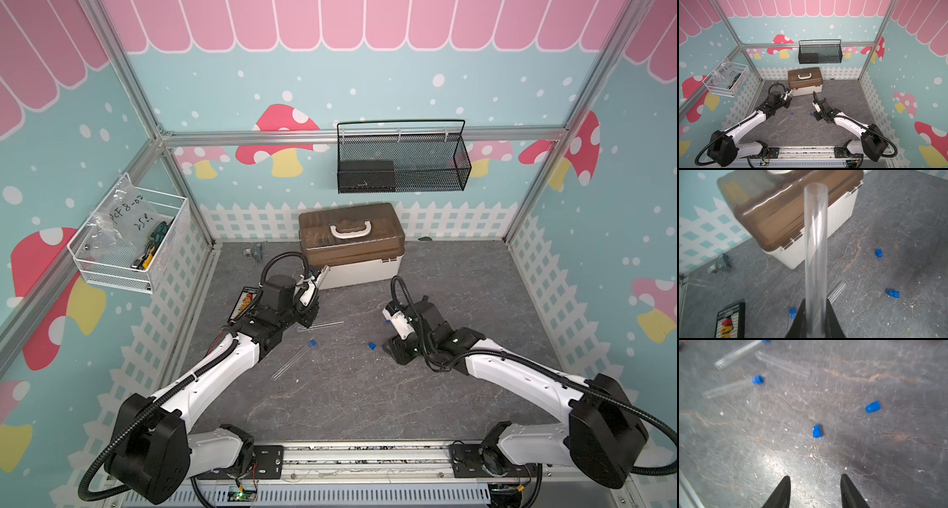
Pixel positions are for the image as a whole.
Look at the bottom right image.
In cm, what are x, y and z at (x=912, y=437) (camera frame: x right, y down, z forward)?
(16.7, 2.2, 17.5)

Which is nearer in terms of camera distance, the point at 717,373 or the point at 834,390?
the point at 834,390

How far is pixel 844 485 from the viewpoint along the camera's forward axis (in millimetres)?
83

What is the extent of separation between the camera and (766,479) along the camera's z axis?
206 millimetres

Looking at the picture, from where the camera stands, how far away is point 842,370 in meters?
0.22

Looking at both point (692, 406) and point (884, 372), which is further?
point (692, 406)

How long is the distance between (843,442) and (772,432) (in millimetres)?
149

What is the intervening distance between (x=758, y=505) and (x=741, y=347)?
36.4cm

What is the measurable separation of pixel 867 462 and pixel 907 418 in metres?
0.10

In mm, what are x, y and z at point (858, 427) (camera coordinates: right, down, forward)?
(84, 6, 193)

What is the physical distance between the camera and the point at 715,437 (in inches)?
9.75

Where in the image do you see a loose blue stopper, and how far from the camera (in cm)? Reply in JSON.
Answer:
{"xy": [817, 431], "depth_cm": 19.4}

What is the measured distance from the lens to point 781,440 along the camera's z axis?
0.709 feet

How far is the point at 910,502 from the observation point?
159 mm

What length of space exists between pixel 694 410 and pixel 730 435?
139mm

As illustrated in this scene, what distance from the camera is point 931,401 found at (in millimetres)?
180

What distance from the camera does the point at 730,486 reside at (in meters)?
0.22

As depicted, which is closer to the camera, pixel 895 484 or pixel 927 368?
pixel 895 484
